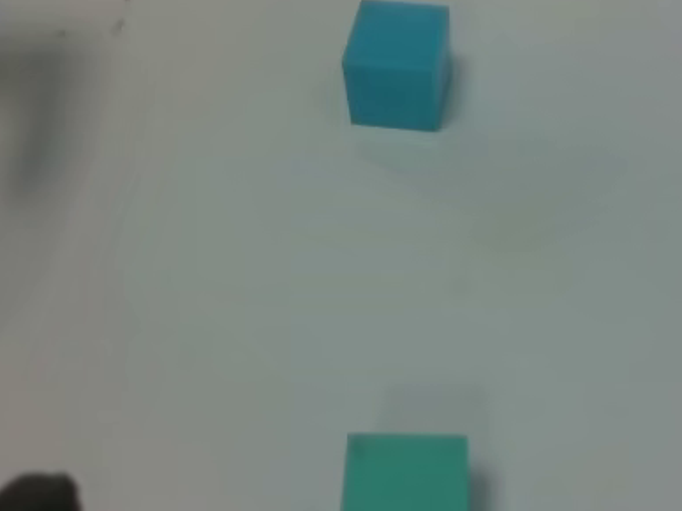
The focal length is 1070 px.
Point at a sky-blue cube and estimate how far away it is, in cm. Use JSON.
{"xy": [397, 55], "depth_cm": 42.9}
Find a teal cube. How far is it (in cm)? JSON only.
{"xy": [406, 504], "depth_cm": 31.5}
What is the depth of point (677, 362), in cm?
38.5
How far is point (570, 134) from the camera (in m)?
0.46
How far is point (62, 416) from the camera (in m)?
0.37
